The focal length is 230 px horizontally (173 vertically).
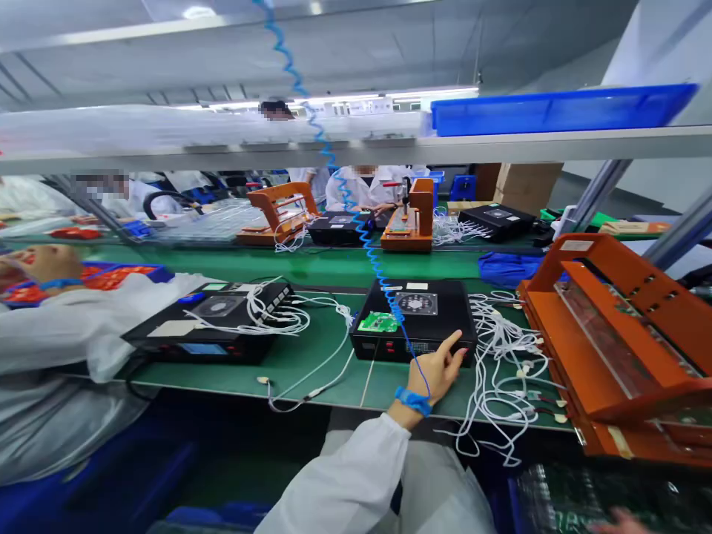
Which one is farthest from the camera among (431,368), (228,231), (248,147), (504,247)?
(228,231)

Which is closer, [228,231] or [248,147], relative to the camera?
[248,147]

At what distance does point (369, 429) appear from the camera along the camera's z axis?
0.332 meters

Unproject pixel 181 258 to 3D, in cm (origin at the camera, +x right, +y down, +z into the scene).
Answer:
(-89.8, -6.0, 143.2)

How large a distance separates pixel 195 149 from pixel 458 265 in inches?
35.70

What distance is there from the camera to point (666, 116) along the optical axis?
0.258m

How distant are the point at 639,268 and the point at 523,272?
0.424 metres

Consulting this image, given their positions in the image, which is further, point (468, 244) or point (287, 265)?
point (287, 265)

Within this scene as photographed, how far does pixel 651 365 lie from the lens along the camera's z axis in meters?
0.216

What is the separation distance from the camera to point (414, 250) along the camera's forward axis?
0.926 m

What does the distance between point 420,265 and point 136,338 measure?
2.934 ft

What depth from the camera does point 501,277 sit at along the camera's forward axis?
0.677 metres

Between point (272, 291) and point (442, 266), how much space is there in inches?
26.87

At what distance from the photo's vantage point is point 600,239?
35.7 centimetres

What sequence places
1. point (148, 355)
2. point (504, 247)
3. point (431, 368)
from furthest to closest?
point (504, 247) > point (148, 355) > point (431, 368)

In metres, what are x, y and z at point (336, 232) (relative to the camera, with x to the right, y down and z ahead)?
(-0.070, -0.190, 1.009)

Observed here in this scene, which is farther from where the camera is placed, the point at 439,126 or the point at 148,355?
the point at 148,355

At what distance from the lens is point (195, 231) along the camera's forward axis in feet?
4.253

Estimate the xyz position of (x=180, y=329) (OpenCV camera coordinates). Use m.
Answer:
(-0.351, 0.170, 0.552)

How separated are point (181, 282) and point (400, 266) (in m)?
0.775

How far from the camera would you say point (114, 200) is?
1.844 metres

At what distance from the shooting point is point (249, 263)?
1294mm

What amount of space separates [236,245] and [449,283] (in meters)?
1.051
